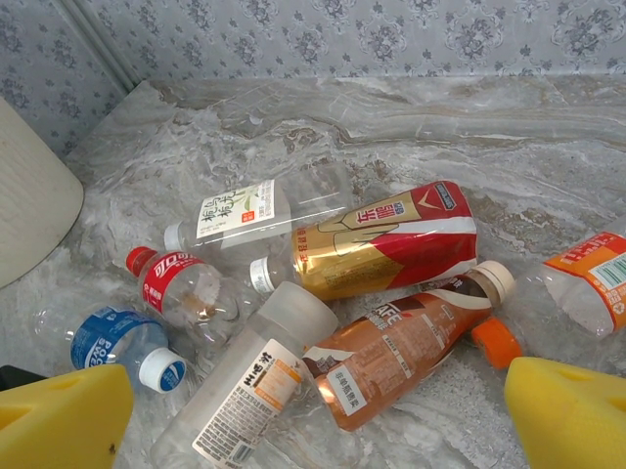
If the items were numbered upward starting from the bottom of the picture, which of the white bottle near <218, 429> or the orange cap near <492, 336> gets the smaller number?

The white bottle.

If the orange-brown bottle near <379, 357> slid steadily rightward across the picture while the orange cap near <492, 336> stayed put, would their side-to-side gap shrink at first?

Yes.

With pixel x growing to the right, is the x of the white bottle near <218, 429> minus the x of the orange cap near <492, 336> positive or negative?

Negative.

Would an arrow drawn from the gripper pointing toward the white bottle near <218, 429> aim to the left or right?

Left.

